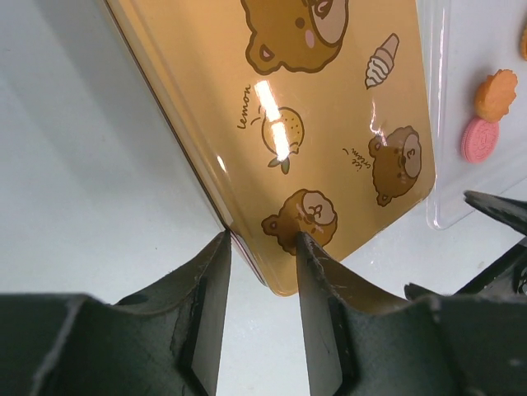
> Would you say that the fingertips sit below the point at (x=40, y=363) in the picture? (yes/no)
no
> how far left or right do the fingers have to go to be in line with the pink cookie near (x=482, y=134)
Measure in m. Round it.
right 0.20 m
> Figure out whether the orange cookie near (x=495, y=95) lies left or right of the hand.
right
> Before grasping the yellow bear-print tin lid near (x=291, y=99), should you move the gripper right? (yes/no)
yes
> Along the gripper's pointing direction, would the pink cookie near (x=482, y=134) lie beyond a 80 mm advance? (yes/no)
yes
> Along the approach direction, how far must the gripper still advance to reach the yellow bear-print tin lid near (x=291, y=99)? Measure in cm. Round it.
4 cm
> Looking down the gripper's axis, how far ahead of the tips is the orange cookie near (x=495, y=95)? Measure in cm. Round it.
16 cm
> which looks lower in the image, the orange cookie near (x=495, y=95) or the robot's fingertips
the robot's fingertips
